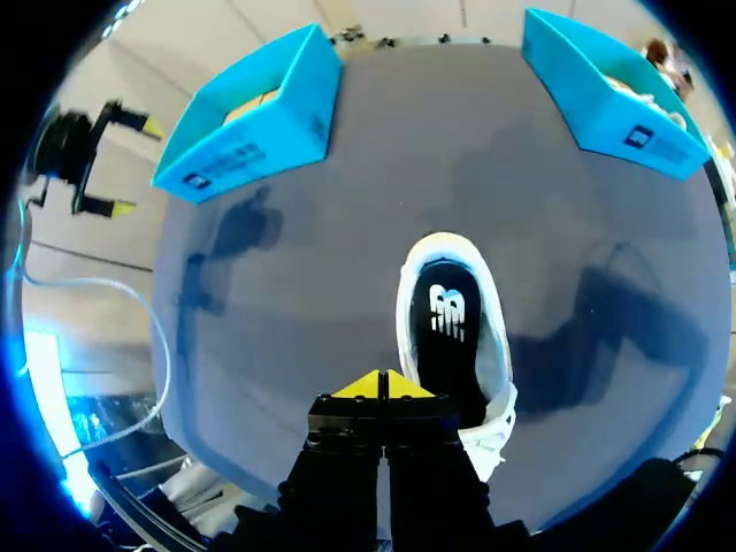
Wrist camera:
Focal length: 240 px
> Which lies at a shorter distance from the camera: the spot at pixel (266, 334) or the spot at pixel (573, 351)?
Pretty sure it's the spot at pixel (573, 351).
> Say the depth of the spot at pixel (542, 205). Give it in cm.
Its depth is about 25.3 cm.
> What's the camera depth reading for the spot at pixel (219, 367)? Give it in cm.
Around 34.5 cm.
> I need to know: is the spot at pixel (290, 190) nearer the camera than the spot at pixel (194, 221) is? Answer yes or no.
Yes
